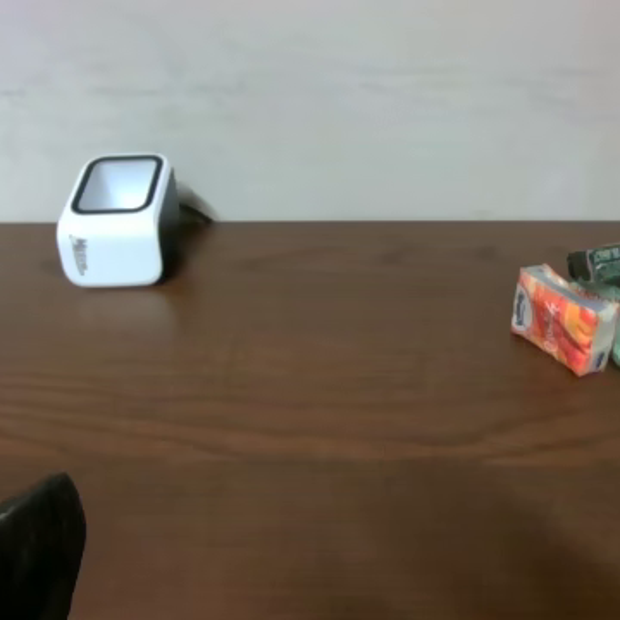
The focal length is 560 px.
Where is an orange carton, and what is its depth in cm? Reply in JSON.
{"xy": [562, 317], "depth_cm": 36.8}
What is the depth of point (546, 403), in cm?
35.8
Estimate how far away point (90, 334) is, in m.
0.438
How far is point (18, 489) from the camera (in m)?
0.306
